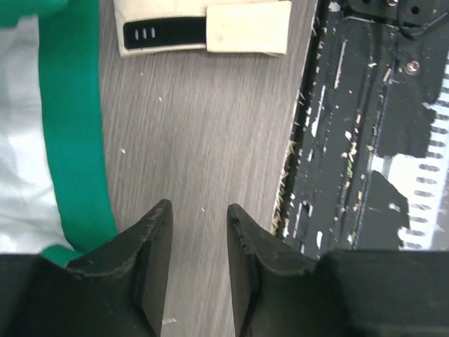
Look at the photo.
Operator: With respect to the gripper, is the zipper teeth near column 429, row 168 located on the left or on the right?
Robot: right
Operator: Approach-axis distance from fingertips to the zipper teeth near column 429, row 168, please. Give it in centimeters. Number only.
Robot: 7.9
